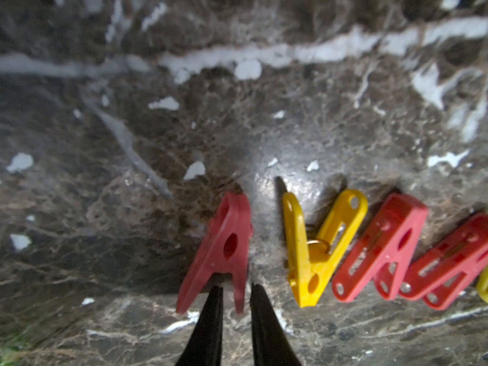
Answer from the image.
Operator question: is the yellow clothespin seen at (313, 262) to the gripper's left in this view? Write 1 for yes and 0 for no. 0
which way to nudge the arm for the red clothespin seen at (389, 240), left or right Right
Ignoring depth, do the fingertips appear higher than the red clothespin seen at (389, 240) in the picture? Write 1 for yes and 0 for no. 0
